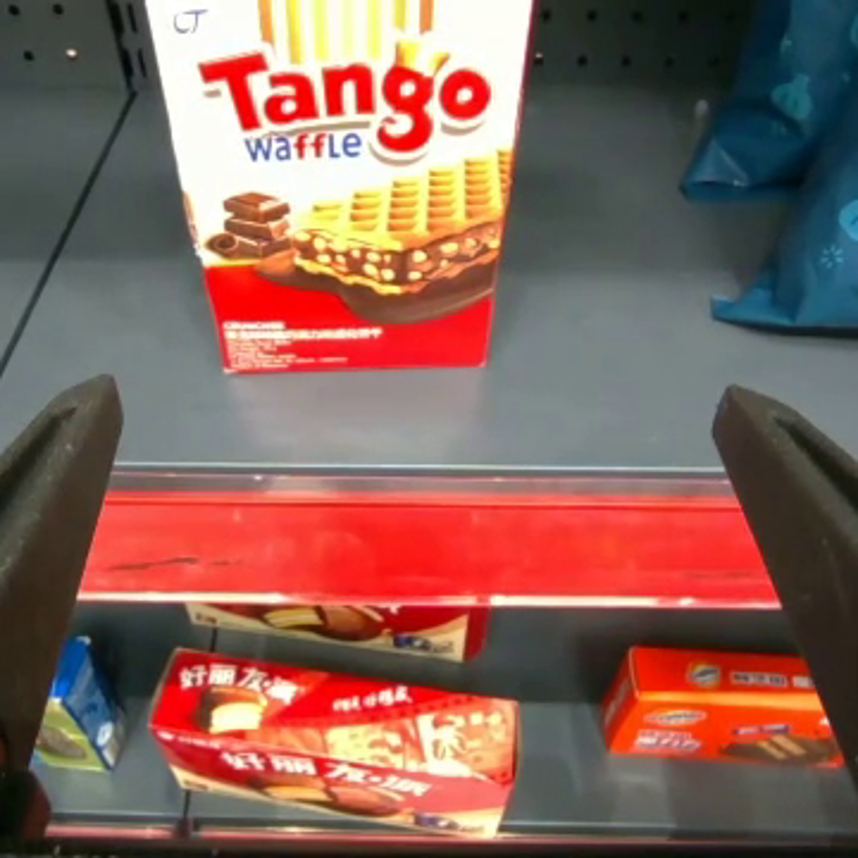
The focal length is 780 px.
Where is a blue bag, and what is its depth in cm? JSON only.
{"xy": [818, 58], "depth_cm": 30.6}
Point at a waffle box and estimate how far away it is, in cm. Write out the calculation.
Position in the image: (342, 98)
Edge pixels: (182, 185), (508, 185)
Apparent size = 508 − 182 = 326 px
True size ≈ 9.3 cm
Depth = focal length × true size / apparent size = 780 × 9.3 / 326 = 22.3 cm
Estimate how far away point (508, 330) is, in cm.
29.2
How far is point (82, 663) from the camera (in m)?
0.511
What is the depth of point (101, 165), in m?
0.372
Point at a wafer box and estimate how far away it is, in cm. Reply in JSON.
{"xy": [697, 704], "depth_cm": 50.8}
